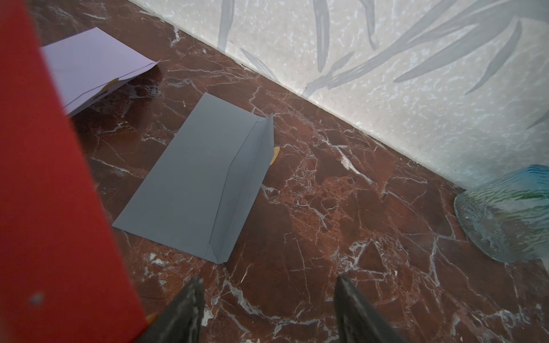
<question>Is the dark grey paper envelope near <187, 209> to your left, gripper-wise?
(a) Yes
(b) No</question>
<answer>(a) Yes</answer>
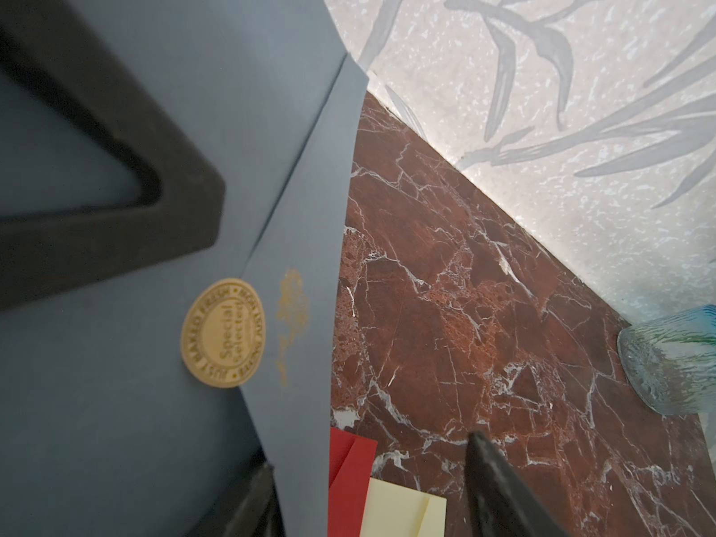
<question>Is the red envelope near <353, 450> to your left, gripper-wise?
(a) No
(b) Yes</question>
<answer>(b) Yes</answer>
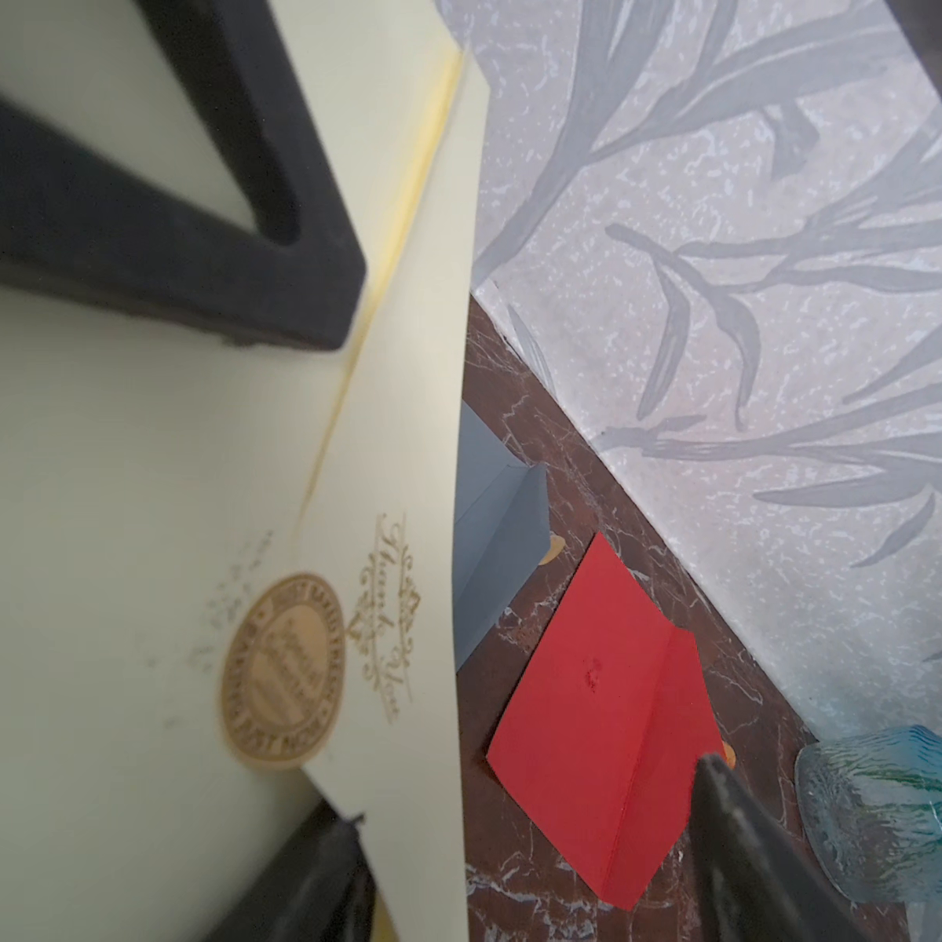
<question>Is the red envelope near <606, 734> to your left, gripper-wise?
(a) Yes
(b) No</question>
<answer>(b) No</answer>
